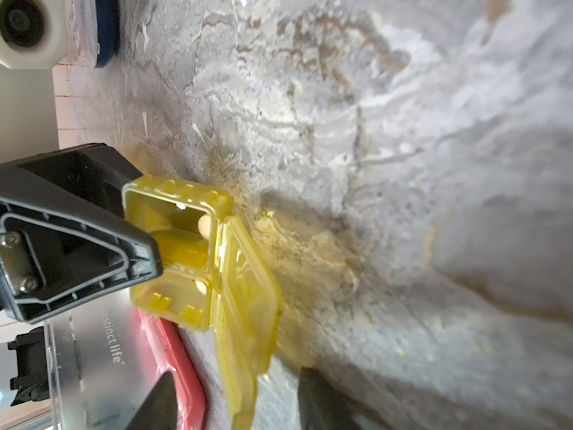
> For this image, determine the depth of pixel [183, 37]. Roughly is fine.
About 5 inches
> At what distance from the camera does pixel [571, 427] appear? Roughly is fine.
About 2 inches
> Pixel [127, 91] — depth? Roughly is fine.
About 9 inches
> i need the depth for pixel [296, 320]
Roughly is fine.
About 4 inches
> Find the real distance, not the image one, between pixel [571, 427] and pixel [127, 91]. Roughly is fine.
About 11 inches
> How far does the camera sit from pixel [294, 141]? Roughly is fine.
About 3 inches
